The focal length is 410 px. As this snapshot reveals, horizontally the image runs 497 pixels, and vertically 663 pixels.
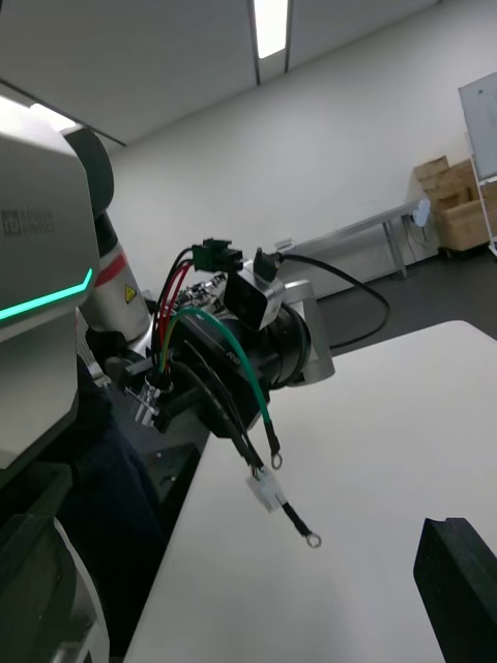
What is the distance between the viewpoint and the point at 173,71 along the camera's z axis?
3704 millimetres

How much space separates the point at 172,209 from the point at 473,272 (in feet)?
11.218

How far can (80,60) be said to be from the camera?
3083 millimetres

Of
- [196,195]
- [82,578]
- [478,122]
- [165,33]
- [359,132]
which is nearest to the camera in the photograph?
[82,578]

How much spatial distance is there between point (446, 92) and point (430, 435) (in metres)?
4.844

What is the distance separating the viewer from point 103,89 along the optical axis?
3.592 meters

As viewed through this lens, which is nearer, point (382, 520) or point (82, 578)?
point (82, 578)

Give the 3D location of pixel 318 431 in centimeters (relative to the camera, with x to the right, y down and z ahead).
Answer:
(15.8, 20.6, 85.0)

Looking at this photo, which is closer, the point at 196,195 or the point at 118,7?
the point at 118,7

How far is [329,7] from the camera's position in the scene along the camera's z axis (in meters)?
3.646

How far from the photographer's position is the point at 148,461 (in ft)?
7.519

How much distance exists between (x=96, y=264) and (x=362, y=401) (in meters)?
0.696

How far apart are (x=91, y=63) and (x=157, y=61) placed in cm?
59.0

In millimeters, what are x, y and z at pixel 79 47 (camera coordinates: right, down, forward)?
(-1193, -2084, 2935)

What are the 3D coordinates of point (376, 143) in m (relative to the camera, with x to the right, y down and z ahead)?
(1.478, -2.094, 4.473)

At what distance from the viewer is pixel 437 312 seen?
11.000ft

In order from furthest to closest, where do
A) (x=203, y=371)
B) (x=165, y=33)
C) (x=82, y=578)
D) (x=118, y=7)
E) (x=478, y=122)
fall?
(x=478, y=122) > (x=165, y=33) > (x=118, y=7) > (x=82, y=578) > (x=203, y=371)

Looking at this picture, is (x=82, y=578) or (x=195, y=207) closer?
(x=82, y=578)

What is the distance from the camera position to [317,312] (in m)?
0.464

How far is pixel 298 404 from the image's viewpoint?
101.0cm

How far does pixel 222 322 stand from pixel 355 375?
2.485 ft

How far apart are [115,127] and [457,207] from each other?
12.302 ft

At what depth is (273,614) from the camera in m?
0.482
